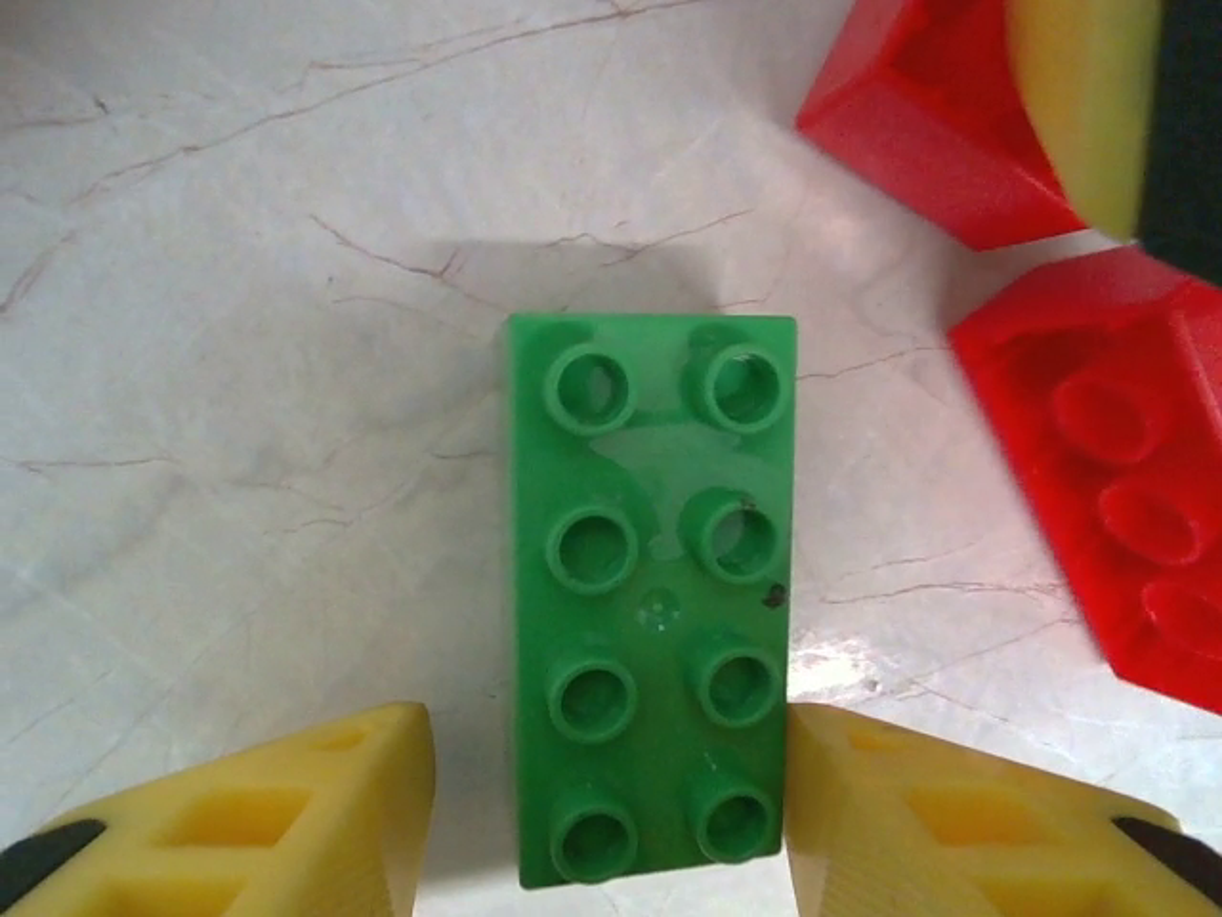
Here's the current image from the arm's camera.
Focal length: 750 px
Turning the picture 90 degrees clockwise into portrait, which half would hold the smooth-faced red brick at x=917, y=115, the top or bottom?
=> bottom
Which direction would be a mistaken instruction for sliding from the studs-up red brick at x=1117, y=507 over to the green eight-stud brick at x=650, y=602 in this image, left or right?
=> right
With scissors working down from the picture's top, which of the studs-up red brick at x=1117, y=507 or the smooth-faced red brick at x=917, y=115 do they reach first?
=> the smooth-faced red brick
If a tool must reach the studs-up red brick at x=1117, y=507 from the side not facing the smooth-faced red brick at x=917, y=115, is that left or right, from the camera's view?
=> right
